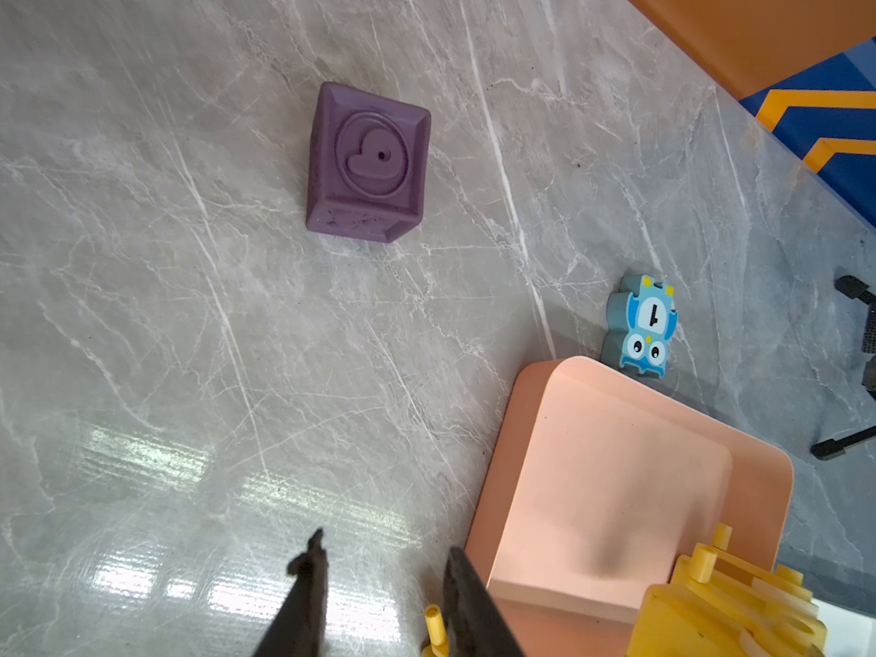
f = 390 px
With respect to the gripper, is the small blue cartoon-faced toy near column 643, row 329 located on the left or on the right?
right

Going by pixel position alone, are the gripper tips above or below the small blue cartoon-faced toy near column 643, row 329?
Below

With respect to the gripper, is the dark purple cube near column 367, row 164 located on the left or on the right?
left

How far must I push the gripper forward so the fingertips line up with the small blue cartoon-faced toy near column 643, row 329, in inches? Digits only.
8.4

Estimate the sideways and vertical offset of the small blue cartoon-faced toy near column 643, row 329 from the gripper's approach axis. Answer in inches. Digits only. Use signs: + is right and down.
[7.6, 1.5]

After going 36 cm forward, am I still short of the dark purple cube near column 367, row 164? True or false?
False

